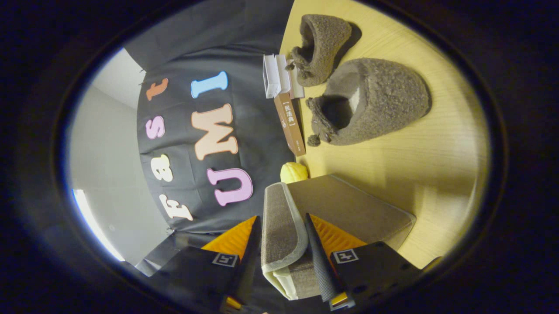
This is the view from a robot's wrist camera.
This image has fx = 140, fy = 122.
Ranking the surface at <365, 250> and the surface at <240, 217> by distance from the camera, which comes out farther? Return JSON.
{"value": "surface at <240, 217>"}
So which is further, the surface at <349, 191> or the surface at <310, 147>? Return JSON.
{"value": "surface at <310, 147>"}
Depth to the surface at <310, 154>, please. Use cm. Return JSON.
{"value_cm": 51.5}
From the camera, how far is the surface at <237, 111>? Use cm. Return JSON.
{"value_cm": 85.0}
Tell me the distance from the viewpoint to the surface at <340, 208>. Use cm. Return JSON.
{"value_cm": 17.3}
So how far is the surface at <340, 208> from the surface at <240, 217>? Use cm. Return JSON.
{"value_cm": 99.2}
